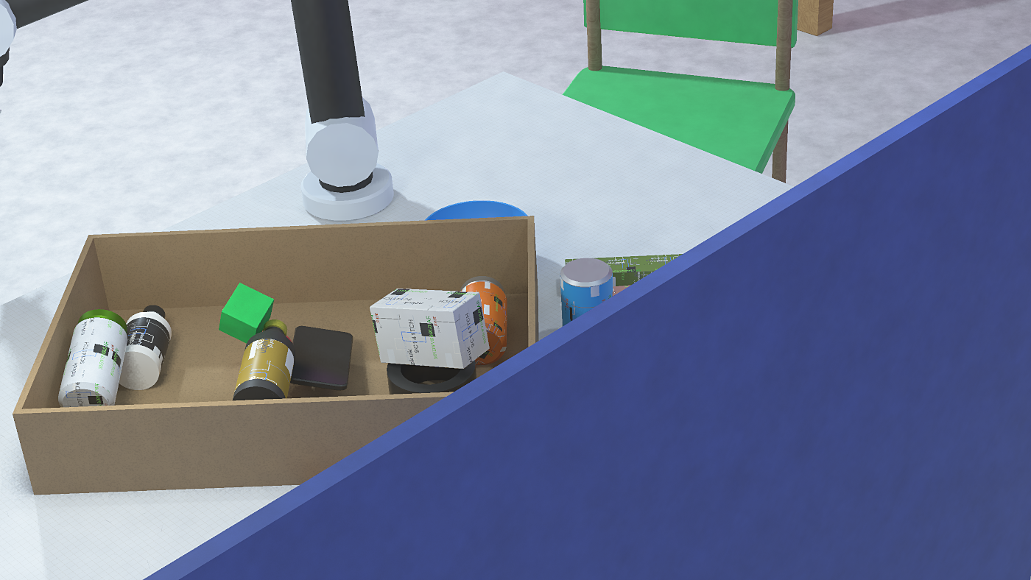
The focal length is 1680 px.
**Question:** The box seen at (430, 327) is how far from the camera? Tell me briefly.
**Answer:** About 2.02 metres from the camera.

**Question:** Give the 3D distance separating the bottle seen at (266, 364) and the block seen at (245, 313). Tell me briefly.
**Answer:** About 0.10 metres.

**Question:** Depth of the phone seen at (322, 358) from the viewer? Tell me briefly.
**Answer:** That's 2.11 metres.

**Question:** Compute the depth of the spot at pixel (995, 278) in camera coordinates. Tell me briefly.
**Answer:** 2.04 metres.

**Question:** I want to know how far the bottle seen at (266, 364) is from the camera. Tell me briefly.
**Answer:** The depth is 1.98 metres.

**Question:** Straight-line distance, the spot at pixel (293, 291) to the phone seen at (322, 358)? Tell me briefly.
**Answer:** approx 0.21 metres

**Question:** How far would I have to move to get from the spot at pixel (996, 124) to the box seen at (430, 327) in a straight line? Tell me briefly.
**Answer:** Best guess: 0.70 metres.

